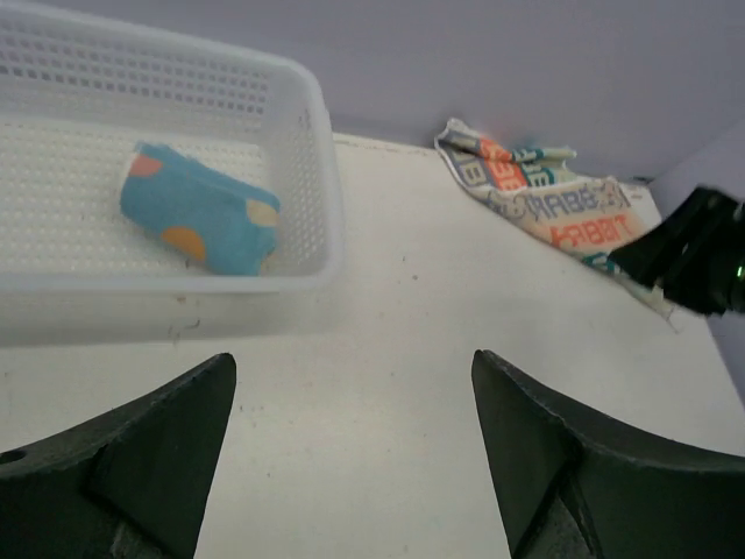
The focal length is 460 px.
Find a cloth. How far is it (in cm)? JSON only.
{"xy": [218, 218], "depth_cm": 41.1}
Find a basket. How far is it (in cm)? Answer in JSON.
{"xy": [91, 86], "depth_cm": 45.2}
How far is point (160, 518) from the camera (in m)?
0.094
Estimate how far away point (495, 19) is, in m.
0.500
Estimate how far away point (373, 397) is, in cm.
46.5
